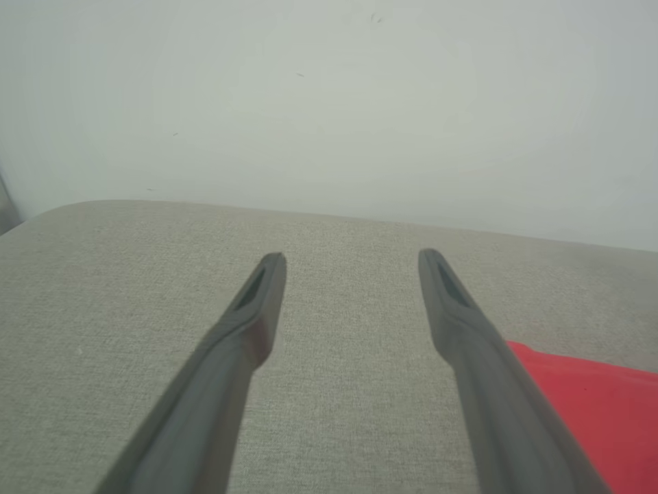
The range from the camera to the point at x=243, y=250 is 38.5 cm.
From where the picture was taken, the point at x=625, y=304 is about 34.0 cm away.
From the lens, the point at x=458, y=110 is about 54.7 cm away.
Measured in 3D, the distance from the point at x=644, y=43 to the point at x=458, y=110 is 32.5 cm.
Comparing the point at x=125, y=401 and the point at x=638, y=160, the more distant object is the point at x=638, y=160.
When the point at x=644, y=43 and the point at x=613, y=241 are compared by distance to the camera, the closer is the point at x=644, y=43.
The actual distance between the point at x=243, y=250 and the point at x=613, y=241 is close to 77.3 cm.
